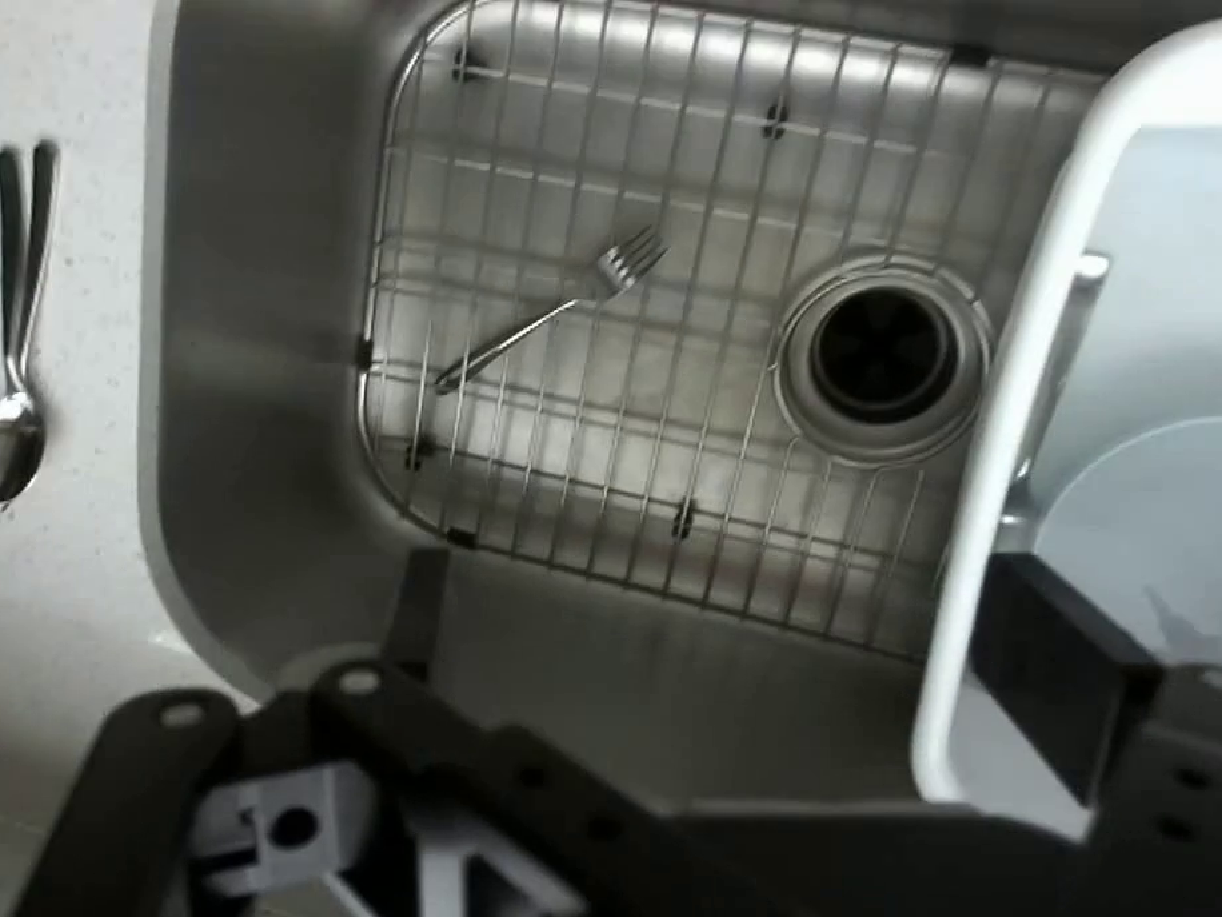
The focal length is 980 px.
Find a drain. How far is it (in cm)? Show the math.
Position in the image: (879, 358)
Opposite edges: (845, 459), (916, 259)
Apparent size = √((916 − 845)² + (459 − 259)²) = 212 px
Real size ≈ 12.8 cm
Depth = focal length × real size ÷ apparent size = 980 × 12.8 ÷ 212 = 59.2 cm
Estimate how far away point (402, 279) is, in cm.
64.8
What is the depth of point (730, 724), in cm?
56.0
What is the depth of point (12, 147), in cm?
43.9
